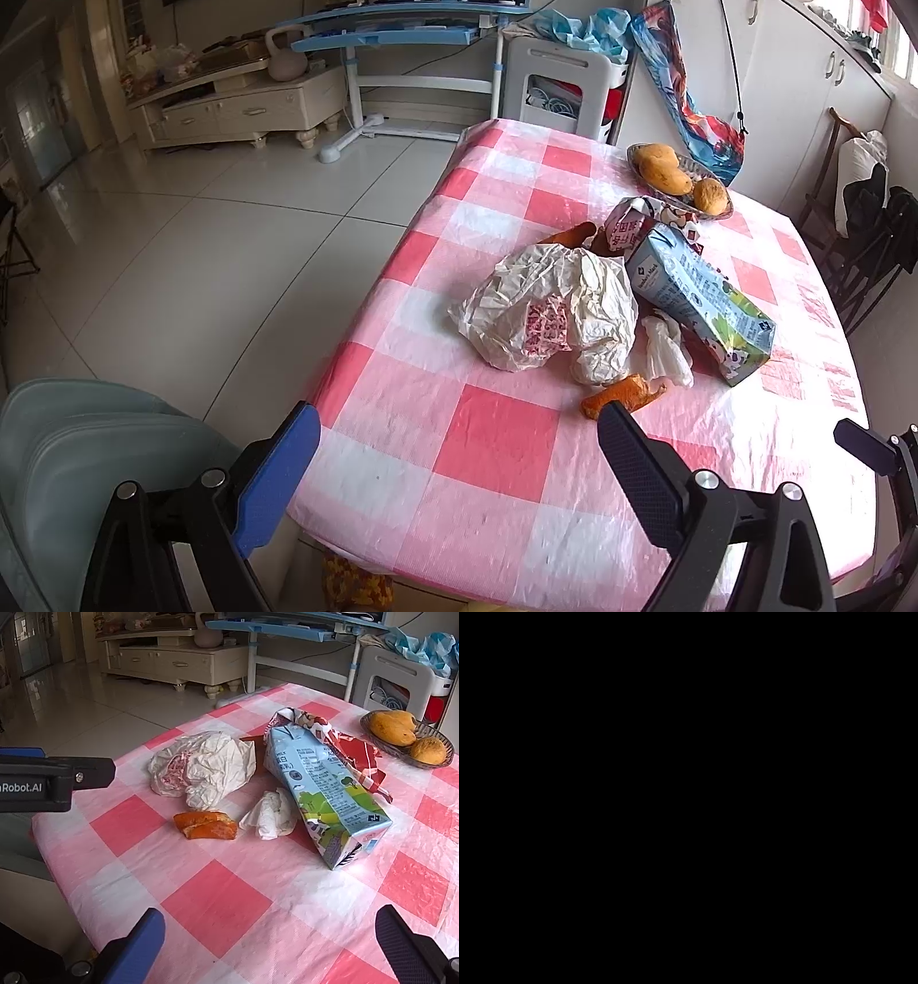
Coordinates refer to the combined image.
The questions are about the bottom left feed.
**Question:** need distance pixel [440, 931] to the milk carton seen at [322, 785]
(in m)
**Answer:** About 0.150 m.

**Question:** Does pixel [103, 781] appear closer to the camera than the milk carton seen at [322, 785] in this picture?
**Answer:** Yep.

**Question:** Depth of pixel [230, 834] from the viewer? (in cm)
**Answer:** About 21.4 cm.

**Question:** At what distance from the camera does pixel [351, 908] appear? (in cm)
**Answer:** About 16.8 cm.

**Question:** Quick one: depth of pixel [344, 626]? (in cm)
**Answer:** About 83.5 cm.

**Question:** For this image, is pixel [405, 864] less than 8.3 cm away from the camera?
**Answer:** Nope.

